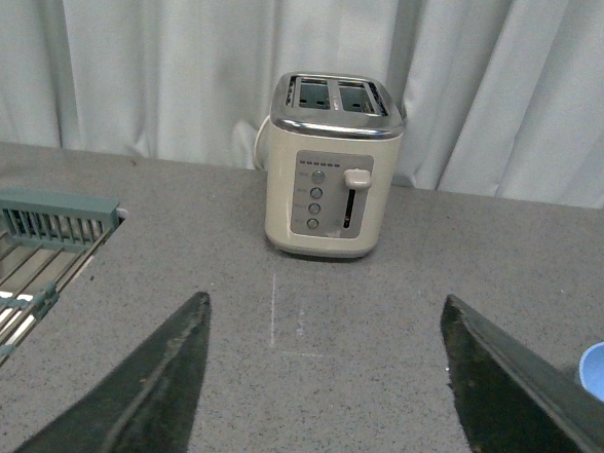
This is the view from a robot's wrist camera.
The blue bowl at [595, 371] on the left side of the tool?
No
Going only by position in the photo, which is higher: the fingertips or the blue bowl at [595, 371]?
The fingertips
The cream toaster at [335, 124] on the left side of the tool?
No
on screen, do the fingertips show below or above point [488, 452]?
Above
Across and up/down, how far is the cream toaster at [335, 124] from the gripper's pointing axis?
Right: 4.7 centimeters, down: 5.0 centimeters
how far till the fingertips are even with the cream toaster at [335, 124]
About 35.3 centimeters
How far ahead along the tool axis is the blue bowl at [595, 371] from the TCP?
About 17.5 centimeters
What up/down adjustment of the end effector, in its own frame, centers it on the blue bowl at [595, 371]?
Down: 22.2 centimeters
